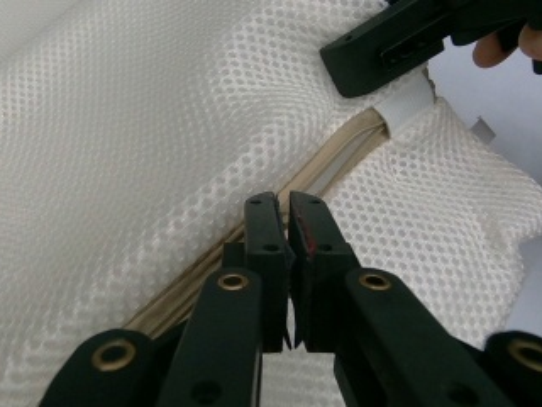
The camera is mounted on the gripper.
Between the surface at column 488, row 87 and the surface at column 354, row 389, the one that comes first in depth is the surface at column 354, row 389.
Between the surface at column 0, row 197 and the surface at column 348, row 265, the one that comes first in depth is the surface at column 348, row 265.
Looking through the camera, the surface at column 385, row 278 is about 6.8 centimeters away.
Taking depth into account, the surface at column 354, row 389 and the surface at column 331, row 270 are 2.1 centimeters apart.
The surface at column 199, row 341 is at a depth of 5.6 centimeters.
The surface at column 331, row 270 appears at a camera distance of 7.3 centimeters.
In the real scene, the surface at column 348, row 265 and the surface at column 199, row 341 are separated by 3.3 centimeters, point to point.
